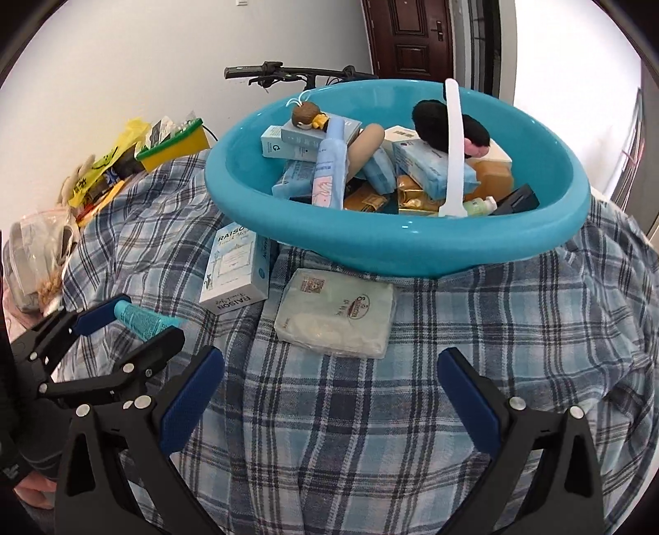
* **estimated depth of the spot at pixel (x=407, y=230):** 0.092 m
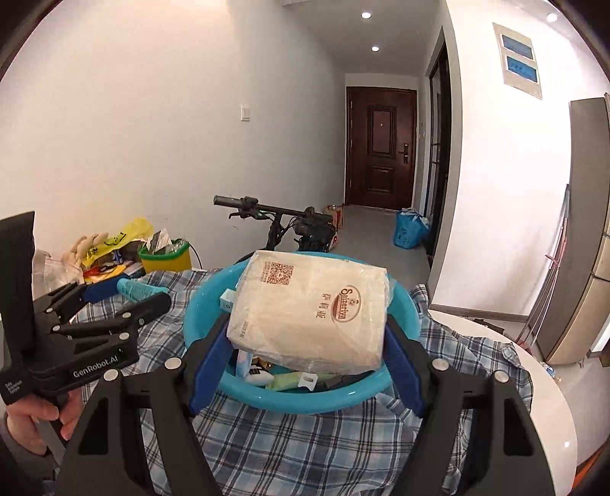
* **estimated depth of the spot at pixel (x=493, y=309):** 1.337 m
